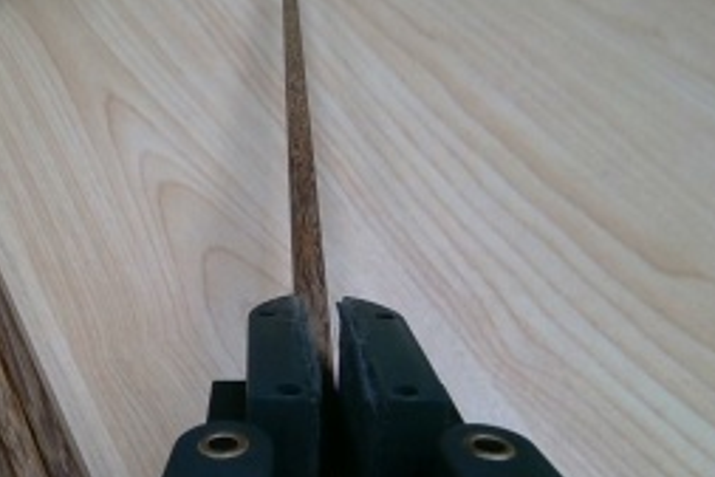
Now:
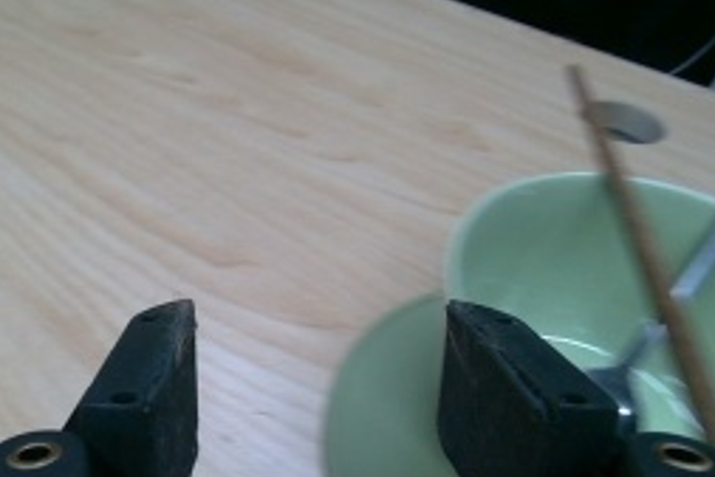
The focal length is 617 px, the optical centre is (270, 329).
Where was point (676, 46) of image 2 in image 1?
out of view
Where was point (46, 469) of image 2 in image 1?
on the gripper
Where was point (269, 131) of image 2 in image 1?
[709, 85]
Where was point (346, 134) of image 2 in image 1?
out of view
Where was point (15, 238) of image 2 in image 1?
[384, 161]
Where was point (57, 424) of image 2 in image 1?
hidden
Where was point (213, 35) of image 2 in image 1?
out of view
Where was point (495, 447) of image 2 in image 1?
on the gripper
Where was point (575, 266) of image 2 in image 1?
out of view
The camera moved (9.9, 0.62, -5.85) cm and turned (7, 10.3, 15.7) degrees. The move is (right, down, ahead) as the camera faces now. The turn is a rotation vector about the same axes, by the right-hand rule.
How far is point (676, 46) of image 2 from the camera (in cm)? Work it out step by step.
Match in image 1: out of view, so can't triangulate
Depth ≈ 158.7 cm
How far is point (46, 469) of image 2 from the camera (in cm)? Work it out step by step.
Match in image 1: it moves with the camera, so can't triangulate
Depth ≈ 6.7 cm
